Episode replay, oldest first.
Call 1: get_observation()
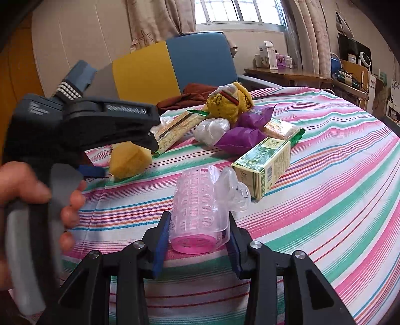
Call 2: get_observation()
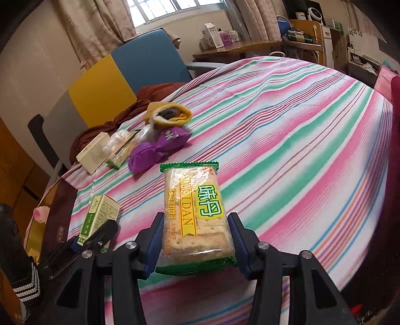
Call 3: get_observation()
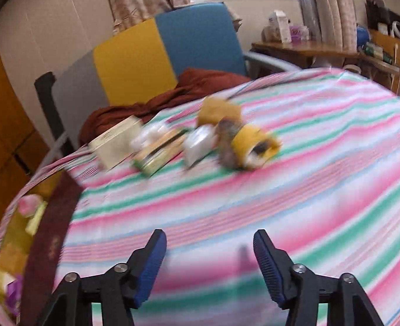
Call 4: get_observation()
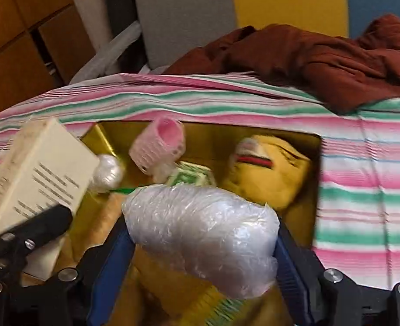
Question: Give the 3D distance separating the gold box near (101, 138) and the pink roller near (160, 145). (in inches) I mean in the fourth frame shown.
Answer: 5 inches

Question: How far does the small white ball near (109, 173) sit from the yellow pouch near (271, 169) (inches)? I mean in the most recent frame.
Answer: 7 inches

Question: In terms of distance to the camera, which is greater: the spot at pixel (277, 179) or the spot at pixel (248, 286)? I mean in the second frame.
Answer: The spot at pixel (277, 179)

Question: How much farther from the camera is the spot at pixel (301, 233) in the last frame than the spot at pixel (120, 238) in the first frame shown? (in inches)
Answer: 3 inches

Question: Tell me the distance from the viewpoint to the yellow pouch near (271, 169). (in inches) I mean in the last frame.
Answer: 8 inches

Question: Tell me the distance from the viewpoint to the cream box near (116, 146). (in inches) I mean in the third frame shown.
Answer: 11 inches

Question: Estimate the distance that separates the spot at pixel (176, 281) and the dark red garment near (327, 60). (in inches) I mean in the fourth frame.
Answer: 12 inches

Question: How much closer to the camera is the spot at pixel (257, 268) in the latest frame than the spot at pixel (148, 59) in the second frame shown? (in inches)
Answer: 25 inches

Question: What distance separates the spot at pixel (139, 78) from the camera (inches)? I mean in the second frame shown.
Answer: 30 inches

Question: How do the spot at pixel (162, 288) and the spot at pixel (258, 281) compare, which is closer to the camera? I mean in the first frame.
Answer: The spot at pixel (258, 281)

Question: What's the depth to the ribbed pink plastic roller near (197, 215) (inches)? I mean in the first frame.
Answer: 4 inches

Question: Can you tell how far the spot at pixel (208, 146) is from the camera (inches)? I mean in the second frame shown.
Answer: 8 inches

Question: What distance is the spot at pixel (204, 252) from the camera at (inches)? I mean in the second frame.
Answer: 3 inches

